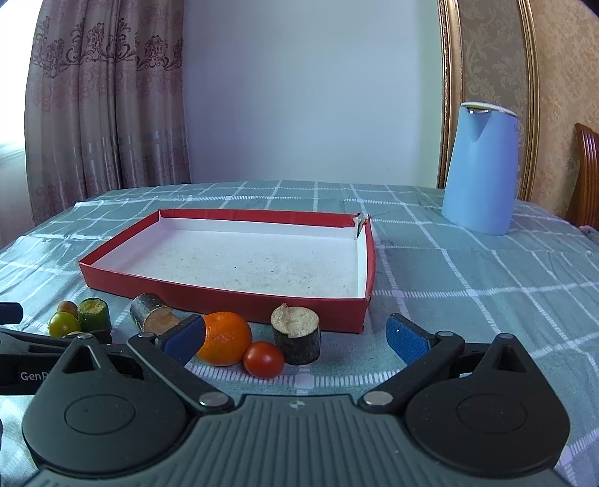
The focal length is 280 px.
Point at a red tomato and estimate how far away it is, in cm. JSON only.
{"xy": [262, 359], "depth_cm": 17.9}
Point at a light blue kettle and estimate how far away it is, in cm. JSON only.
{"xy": [479, 198], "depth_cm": 41.6}
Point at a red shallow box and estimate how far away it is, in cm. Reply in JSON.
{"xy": [246, 262], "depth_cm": 33.2}
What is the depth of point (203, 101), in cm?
122.2
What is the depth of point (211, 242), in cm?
37.9
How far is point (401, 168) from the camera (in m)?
1.073
